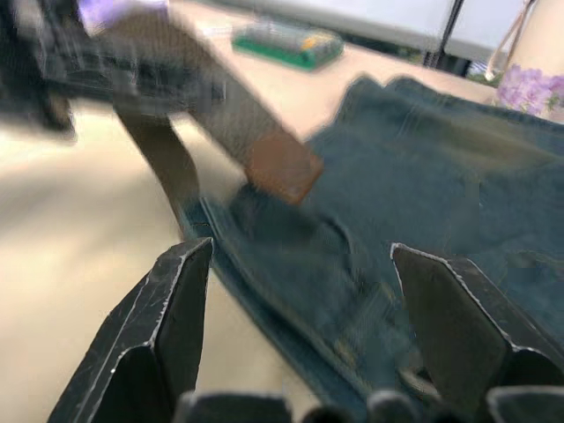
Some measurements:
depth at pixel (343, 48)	0.564 m
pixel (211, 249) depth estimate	0.104 m
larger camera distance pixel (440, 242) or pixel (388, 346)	pixel (440, 242)
